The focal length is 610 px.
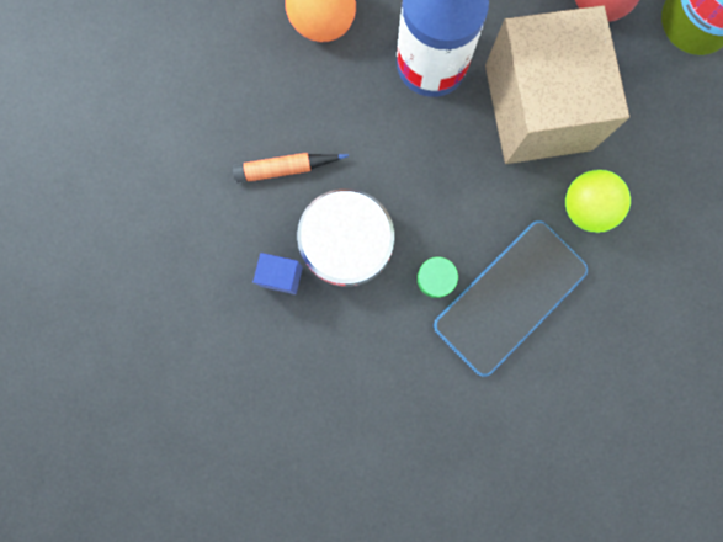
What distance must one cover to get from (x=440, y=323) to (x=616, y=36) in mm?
342

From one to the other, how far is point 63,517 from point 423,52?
0.501 metres

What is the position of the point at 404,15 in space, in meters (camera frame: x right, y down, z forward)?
(0.035, -0.206, 0.492)

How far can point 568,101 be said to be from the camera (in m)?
0.497

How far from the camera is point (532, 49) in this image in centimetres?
50.3

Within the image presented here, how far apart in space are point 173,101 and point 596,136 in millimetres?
394

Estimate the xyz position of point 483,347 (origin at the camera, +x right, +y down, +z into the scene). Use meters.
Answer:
(0.112, 0.071, 0.551)

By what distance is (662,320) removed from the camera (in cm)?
56.0

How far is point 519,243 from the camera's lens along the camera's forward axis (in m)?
0.563

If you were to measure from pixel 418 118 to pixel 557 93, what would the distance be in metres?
0.141

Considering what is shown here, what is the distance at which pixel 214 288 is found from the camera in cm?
56.9

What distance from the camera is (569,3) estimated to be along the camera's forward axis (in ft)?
1.973

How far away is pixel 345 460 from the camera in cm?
54.8

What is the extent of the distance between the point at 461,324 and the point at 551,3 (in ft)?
1.108

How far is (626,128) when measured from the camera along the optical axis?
23.00 inches

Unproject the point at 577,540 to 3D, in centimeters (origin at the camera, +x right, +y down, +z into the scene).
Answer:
(19.6, 24.4, 53.6)

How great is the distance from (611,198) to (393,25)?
271mm

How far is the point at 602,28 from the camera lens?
0.505 meters
